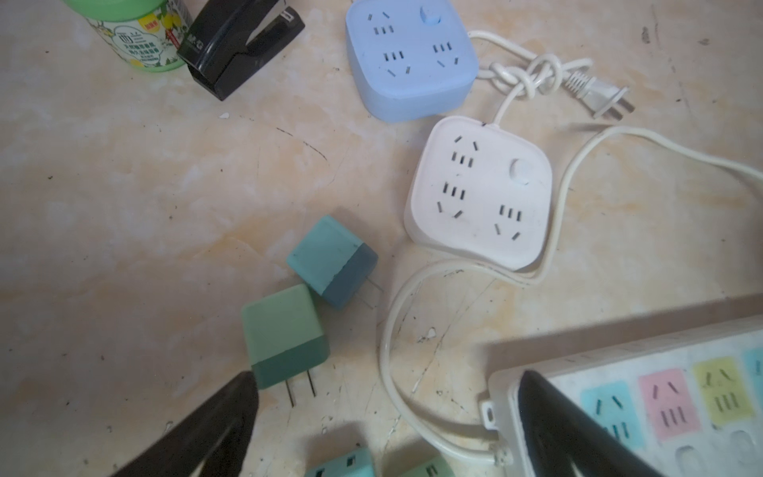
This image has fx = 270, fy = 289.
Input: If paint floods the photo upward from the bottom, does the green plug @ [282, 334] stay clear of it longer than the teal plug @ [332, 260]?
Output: no
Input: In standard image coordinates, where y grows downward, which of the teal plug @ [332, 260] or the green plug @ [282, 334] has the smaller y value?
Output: the teal plug
